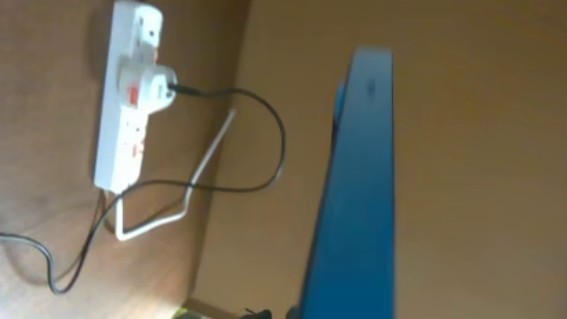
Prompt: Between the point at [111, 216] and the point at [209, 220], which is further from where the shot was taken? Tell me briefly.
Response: Probably the point at [209, 220].

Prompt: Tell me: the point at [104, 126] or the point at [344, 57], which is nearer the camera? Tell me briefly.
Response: the point at [104, 126]

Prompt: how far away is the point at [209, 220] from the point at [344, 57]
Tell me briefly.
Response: It comes to 43.7 cm.

